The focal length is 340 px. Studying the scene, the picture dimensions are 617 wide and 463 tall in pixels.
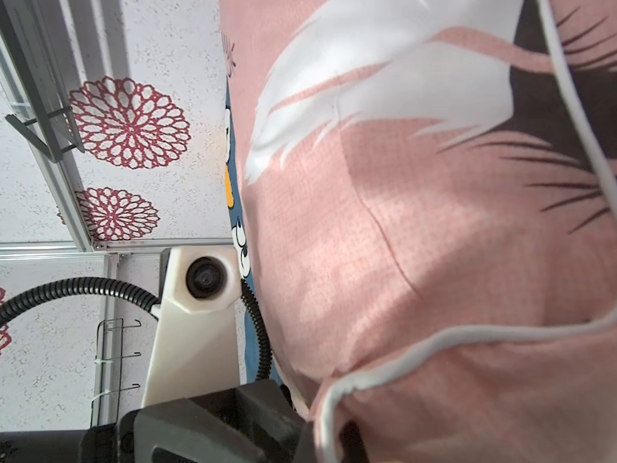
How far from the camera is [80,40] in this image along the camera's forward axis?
560 mm

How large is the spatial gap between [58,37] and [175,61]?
0.526ft

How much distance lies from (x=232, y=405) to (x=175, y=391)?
0.102 feet

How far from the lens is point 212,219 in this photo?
3.229 feet

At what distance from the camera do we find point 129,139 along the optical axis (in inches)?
28.36

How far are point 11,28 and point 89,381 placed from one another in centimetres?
67.9

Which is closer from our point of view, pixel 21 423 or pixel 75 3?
pixel 75 3

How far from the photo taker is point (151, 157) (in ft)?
2.52

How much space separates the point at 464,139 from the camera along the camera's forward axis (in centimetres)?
9.5

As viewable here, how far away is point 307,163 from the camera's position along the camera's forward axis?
122 mm

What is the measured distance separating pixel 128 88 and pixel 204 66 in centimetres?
13.9

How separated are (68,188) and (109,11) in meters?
0.37

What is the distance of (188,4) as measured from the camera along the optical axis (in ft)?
1.79

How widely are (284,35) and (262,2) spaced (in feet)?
0.15

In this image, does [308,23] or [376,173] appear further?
[308,23]

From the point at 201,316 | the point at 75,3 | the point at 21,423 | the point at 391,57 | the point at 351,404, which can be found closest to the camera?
the point at 351,404

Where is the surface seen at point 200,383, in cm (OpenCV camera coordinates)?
(-5.4, 7.2, 17.4)

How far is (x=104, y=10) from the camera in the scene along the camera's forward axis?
1.753 ft

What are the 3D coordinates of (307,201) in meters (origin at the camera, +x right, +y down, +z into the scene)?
(0.000, -0.009, 0.119)

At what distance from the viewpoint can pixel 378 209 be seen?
96 millimetres

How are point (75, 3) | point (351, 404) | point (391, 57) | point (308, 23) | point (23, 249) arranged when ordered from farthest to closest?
point (23, 249)
point (75, 3)
point (308, 23)
point (391, 57)
point (351, 404)

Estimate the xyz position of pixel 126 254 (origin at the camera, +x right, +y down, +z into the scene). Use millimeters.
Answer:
(-498, 62, 980)

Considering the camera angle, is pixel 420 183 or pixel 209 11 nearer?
pixel 420 183
